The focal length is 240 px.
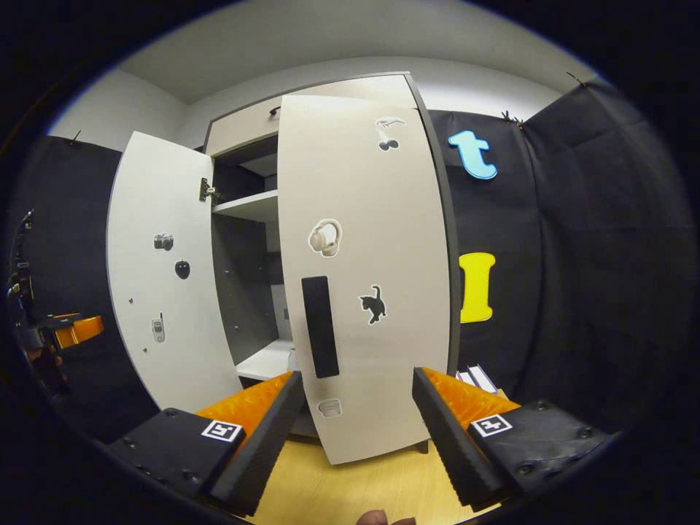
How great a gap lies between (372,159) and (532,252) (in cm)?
91.8

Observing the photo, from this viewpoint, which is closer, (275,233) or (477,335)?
(275,233)

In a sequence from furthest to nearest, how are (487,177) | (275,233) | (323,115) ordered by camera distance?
(487,177)
(275,233)
(323,115)

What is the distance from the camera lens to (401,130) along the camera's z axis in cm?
36.0

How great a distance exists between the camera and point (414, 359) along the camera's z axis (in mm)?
363

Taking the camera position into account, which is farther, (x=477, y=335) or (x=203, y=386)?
(x=477, y=335)

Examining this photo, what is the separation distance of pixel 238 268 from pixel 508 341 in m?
1.138

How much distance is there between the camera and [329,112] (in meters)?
0.338

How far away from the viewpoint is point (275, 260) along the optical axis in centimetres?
75.1

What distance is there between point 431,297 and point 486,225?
70.1 centimetres

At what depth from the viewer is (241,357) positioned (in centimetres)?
52.1

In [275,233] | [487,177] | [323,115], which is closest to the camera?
[323,115]

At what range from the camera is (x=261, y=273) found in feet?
2.269

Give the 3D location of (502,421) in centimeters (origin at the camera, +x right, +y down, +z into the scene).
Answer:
(5.9, 6.9, 5.5)

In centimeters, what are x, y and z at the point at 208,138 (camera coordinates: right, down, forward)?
(-35.7, -35.8, 43.6)

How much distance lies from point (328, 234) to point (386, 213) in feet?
0.324

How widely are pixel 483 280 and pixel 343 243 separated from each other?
30.57 inches

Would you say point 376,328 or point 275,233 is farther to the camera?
point 275,233

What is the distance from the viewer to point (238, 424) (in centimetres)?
6.9

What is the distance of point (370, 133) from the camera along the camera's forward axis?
351 mm

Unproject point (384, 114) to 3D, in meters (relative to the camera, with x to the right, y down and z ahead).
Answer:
(0.064, -0.316, 0.357)

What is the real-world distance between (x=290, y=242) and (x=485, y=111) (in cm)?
132.7

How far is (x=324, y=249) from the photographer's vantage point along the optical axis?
0.342 metres
